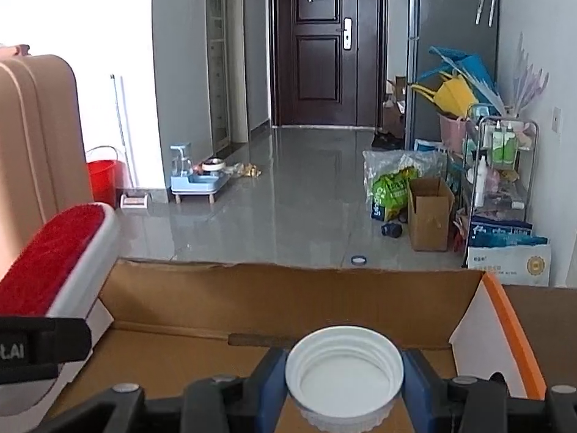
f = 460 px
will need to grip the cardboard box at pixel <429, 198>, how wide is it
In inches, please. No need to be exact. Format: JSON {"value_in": 8}
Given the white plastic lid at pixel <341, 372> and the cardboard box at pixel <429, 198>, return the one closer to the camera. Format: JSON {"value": "white plastic lid"}
